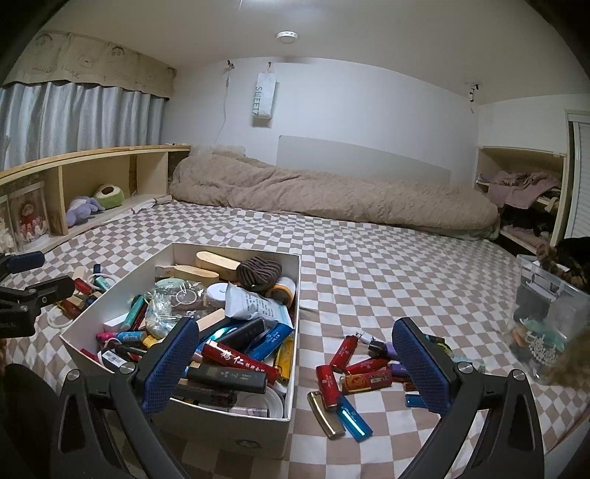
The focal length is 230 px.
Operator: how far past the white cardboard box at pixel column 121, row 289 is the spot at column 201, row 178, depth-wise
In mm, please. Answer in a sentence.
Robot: My estimate is 815 mm.
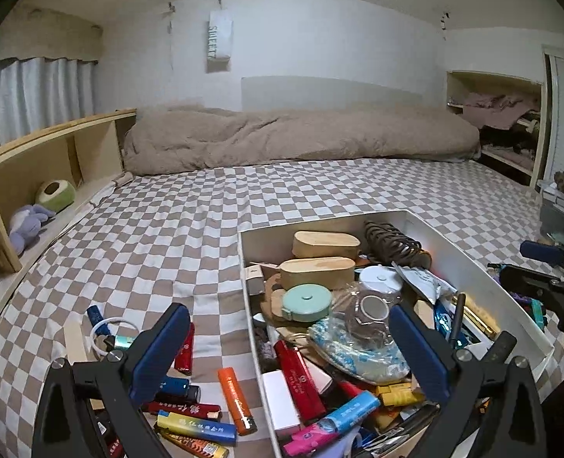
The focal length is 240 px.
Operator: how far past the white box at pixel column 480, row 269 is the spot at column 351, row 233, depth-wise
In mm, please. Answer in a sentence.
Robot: My estimate is 129 mm.
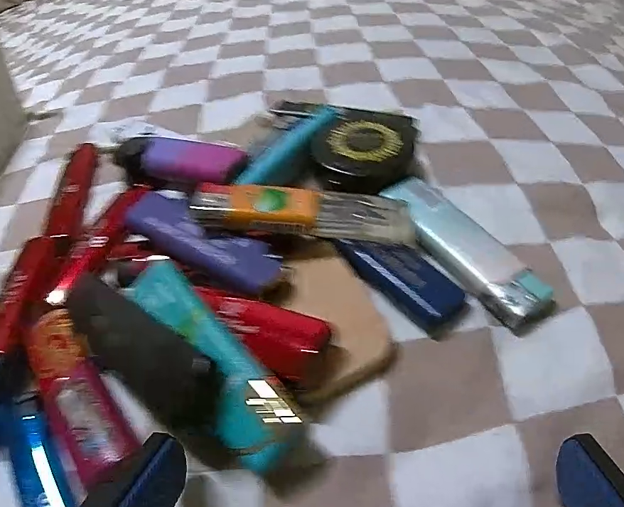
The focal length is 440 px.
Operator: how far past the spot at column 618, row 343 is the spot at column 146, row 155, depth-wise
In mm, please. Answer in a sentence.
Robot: My estimate is 74 mm.
